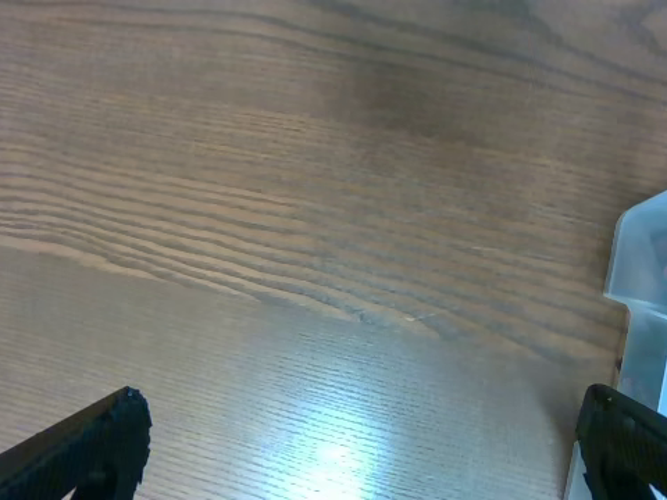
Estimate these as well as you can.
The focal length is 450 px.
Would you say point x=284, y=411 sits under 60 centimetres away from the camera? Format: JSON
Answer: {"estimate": true}
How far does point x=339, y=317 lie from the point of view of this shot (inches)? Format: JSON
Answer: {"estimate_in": 13.2}
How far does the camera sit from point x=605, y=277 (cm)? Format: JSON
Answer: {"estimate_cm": 31.0}
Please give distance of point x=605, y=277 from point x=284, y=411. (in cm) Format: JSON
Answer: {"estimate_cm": 25.2}
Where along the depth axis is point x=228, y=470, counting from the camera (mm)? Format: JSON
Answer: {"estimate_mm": 343}
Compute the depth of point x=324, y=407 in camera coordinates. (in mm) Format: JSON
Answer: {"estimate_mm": 334}
